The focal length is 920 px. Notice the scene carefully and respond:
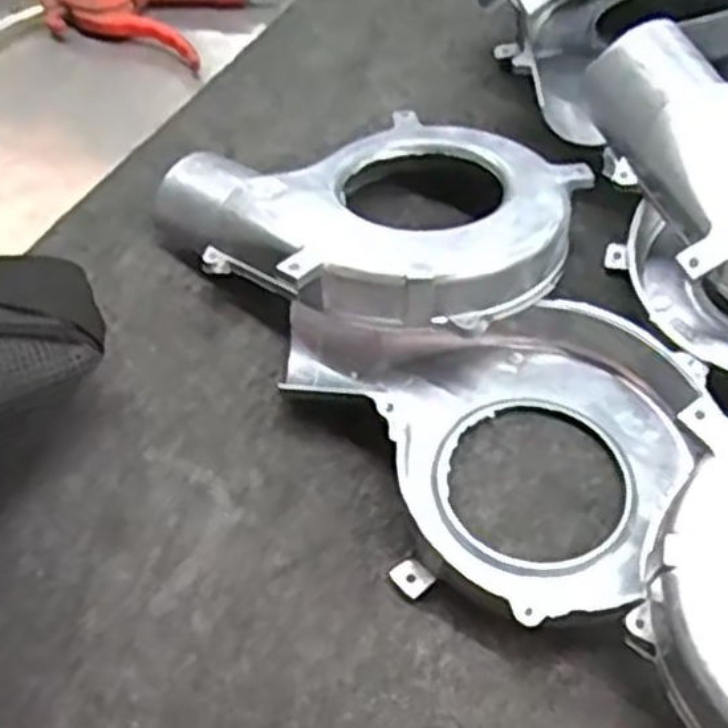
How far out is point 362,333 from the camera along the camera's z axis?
1.482 feet

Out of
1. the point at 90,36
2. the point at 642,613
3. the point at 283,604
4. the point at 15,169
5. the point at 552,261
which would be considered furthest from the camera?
the point at 90,36

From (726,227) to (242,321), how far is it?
0.235 metres

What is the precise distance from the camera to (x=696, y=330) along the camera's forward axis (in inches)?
18.30

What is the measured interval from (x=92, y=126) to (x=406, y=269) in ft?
0.853

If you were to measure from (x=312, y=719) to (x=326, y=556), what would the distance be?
7.0 centimetres

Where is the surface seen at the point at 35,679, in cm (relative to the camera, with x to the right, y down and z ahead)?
(-13.3, 12.8, 35.9)

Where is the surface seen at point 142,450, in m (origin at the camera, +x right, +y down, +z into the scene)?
(-0.105, 0.041, 0.427)

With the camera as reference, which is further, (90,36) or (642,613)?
(90,36)

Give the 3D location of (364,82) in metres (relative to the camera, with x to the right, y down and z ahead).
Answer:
(-0.001, -0.176, 0.592)

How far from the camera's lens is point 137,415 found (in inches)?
17.35

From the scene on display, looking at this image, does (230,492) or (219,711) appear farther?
(230,492)

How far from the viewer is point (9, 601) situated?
380mm

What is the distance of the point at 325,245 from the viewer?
0.429 meters

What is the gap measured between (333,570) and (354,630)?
2.8cm

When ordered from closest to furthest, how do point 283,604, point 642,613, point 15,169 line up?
point 642,613 < point 283,604 < point 15,169

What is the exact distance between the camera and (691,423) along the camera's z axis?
0.357m

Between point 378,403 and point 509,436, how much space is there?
69 mm

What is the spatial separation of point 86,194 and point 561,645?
0.356m

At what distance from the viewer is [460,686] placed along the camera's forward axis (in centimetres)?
36.2

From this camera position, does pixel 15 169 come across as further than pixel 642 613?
Yes

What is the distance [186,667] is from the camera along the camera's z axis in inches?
14.27

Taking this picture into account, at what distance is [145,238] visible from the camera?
0.504m
